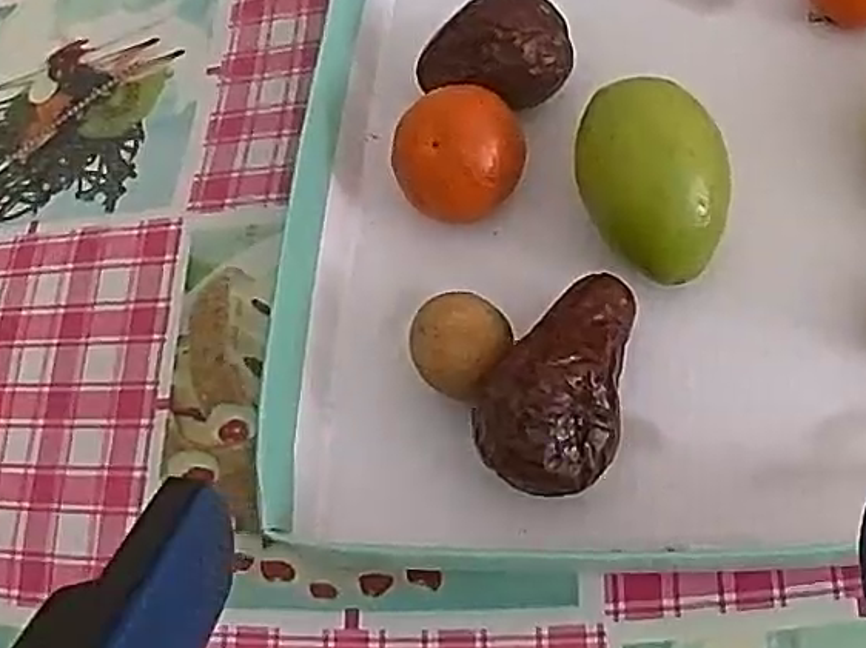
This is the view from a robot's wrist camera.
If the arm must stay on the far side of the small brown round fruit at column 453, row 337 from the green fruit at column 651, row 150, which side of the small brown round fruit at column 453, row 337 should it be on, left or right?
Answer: Left.
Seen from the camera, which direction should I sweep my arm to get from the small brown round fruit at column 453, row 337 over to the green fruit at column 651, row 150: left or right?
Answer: Right.
